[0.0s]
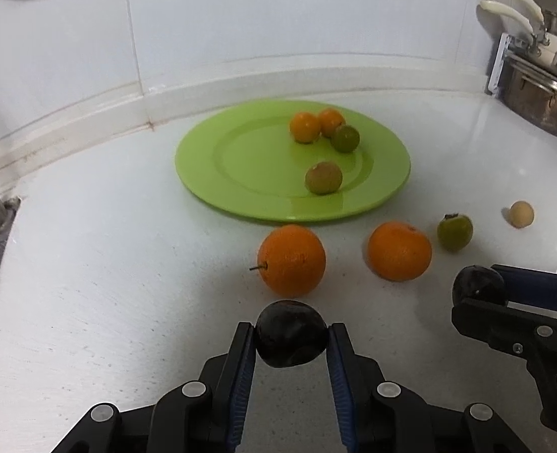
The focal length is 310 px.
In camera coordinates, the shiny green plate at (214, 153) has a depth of 11.2 inches.
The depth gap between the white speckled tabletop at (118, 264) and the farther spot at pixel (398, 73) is 10.3 inches.
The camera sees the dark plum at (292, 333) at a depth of 4.2 inches.
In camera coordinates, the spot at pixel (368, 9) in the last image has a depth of 14.9 inches.
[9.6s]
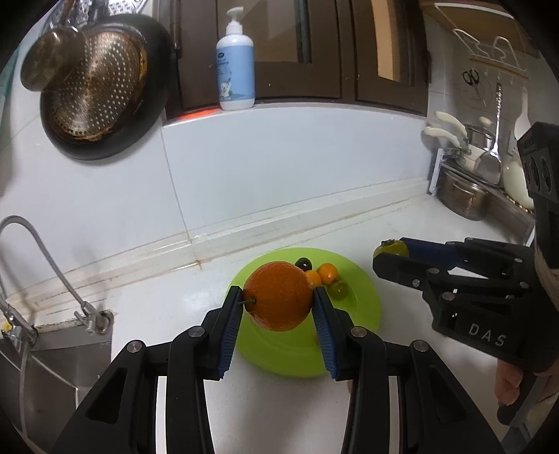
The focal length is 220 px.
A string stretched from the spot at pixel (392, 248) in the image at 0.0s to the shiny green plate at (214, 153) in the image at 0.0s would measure 7.4 inches.
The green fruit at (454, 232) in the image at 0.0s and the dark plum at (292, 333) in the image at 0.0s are 6.2 inches apart.
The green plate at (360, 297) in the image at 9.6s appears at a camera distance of 11.2 inches.
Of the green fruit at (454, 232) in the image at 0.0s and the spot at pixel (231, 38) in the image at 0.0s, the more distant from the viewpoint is the spot at pixel (231, 38) in the image at 0.0s.
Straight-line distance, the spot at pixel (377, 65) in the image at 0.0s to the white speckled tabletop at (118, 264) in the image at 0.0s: 18.6 inches.
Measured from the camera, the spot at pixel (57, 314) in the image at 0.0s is 6.7 inches away.
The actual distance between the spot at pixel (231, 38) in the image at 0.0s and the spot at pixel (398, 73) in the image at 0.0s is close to 11.4 inches.
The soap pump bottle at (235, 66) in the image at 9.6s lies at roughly 9.4 inches from the camera.
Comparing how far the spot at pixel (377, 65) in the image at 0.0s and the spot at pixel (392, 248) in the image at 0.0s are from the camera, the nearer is the spot at pixel (392, 248) in the image at 0.0s.
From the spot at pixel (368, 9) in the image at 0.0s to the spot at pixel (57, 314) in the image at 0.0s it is 21.0 inches.
